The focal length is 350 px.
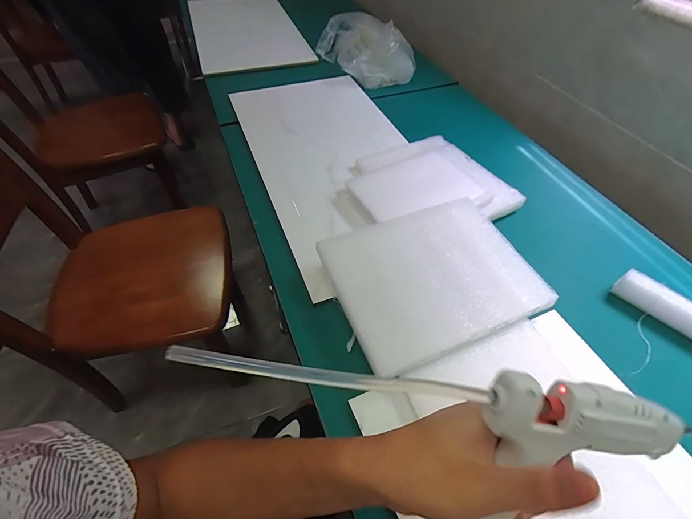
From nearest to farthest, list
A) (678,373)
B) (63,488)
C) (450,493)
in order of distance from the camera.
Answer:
(450,493) < (63,488) < (678,373)

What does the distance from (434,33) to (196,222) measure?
940 mm

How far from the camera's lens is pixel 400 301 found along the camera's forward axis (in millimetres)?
417

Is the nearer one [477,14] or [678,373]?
[678,373]

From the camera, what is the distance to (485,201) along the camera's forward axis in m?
0.559

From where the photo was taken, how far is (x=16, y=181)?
0.865 m

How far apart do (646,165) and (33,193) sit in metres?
1.400

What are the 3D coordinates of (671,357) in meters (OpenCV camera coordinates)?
(0.420, 0.126, 0.456)

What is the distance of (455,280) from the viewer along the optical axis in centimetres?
43.4

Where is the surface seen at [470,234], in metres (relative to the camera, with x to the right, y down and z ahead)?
(0.169, -0.034, 0.481)

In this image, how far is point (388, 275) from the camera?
1.430 ft

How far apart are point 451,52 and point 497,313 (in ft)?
3.357

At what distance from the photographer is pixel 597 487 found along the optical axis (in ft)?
0.539

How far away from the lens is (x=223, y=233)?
104.1cm

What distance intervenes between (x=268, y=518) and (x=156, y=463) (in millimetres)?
114

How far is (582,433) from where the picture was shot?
0.640ft

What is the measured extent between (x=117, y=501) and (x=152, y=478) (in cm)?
4.0

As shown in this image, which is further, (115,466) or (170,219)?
(170,219)

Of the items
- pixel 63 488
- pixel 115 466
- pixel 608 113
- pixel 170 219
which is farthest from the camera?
pixel 170 219

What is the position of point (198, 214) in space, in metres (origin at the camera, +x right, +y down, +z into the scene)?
(-0.436, -0.135, 1.054)

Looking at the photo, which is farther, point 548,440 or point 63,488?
point 63,488

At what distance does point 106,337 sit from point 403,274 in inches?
29.87

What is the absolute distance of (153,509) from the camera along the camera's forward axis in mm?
299
